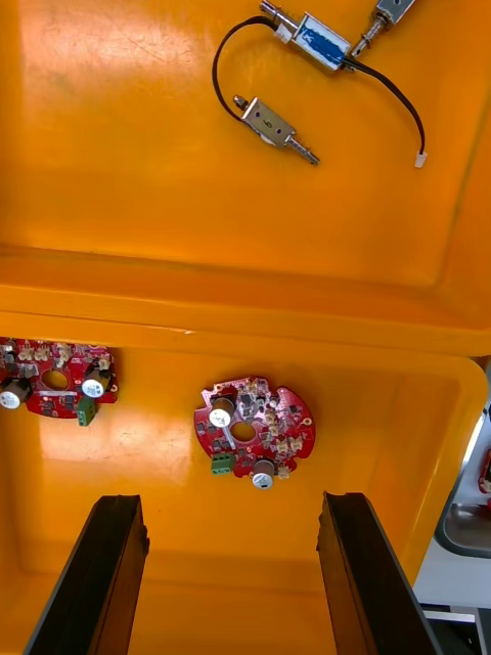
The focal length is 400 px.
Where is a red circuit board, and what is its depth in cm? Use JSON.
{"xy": [281, 426], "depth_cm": 29.6}
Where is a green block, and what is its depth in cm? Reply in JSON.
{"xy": [224, 463], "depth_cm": 30.8}
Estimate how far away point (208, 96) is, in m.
0.23
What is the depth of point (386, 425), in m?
0.31
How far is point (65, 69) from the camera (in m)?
0.23
